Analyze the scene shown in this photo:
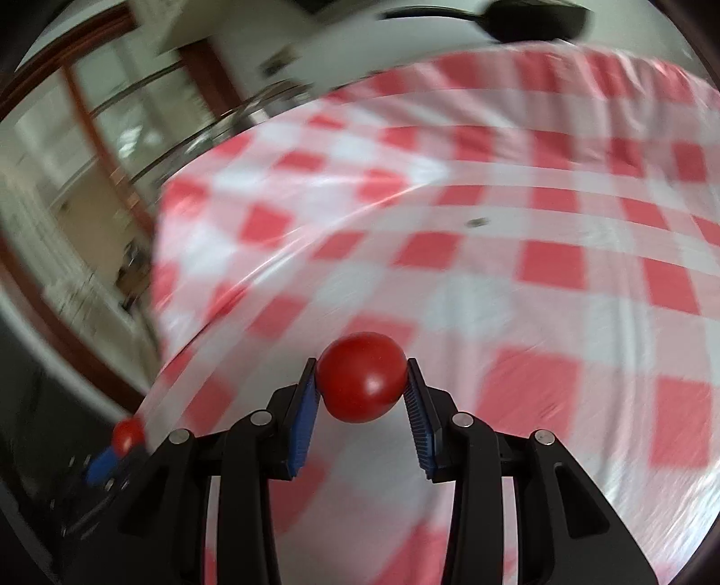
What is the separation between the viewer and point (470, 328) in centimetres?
17.1

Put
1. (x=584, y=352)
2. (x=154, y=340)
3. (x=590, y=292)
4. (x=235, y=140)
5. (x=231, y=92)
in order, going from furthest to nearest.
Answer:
(x=154, y=340), (x=231, y=92), (x=235, y=140), (x=590, y=292), (x=584, y=352)

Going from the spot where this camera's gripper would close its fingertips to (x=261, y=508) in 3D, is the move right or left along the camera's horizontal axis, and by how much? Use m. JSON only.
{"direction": "left", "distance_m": 0.023}

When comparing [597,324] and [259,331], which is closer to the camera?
[597,324]

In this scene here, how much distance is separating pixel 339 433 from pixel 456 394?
0.072m

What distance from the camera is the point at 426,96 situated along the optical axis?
0.302 m

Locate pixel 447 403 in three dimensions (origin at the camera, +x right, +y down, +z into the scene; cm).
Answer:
(2.9, 3.6, 8.6)

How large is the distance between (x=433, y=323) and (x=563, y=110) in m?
0.312

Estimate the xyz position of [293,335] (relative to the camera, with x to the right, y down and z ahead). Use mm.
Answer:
(-59, 31, 232)

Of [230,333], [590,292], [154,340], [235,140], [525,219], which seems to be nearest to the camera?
[590,292]

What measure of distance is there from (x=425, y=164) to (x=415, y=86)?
12.1 centimetres

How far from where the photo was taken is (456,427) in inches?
2.79

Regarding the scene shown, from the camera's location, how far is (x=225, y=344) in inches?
10.35

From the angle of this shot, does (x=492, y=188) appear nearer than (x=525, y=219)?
No

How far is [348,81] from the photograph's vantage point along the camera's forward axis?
842 millimetres

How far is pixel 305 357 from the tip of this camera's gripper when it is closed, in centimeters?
9.2

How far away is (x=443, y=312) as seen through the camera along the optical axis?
0.189m

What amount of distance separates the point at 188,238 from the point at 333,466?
292 mm

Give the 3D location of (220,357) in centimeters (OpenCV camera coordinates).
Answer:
(-14.3, 6.0, 25.0)

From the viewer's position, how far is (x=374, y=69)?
2.489 feet

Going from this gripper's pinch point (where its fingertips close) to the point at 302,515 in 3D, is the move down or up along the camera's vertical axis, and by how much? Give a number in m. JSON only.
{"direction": "down", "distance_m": 0.085}

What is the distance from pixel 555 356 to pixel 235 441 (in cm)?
16.3

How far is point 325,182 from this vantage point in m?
0.317

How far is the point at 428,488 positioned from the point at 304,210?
1.022ft

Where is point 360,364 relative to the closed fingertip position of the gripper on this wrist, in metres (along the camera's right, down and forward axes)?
(-0.002, -0.013, -0.029)

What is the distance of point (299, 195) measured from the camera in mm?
312
